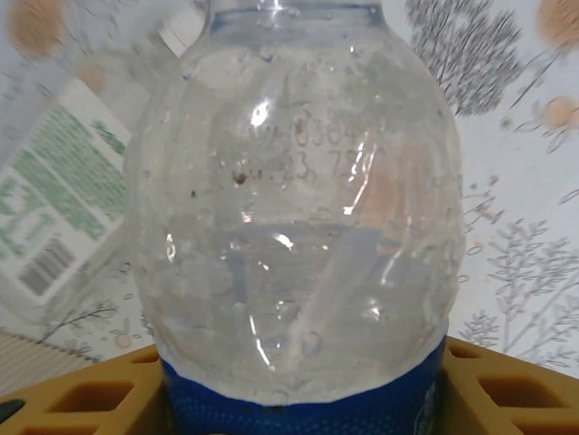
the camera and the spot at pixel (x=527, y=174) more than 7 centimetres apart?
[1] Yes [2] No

1

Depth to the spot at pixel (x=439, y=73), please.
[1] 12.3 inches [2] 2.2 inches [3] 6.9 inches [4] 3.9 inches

3

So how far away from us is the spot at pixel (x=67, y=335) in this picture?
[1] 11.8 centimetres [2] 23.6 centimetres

2

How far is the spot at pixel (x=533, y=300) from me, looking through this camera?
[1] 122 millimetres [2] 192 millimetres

2

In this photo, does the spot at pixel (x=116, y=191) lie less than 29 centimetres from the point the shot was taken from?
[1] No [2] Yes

2

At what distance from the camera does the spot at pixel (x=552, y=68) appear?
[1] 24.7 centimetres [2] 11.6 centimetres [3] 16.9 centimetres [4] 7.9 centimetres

3

